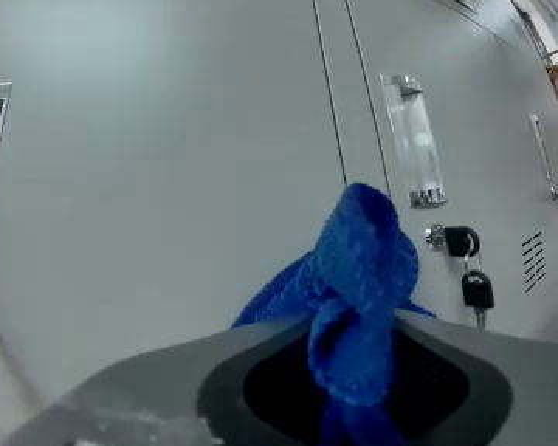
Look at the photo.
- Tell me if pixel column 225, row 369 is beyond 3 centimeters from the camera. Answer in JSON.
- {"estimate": true}
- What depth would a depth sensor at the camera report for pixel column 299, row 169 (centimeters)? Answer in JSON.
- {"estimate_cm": 13}
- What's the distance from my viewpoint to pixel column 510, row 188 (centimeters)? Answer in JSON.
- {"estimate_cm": 17}
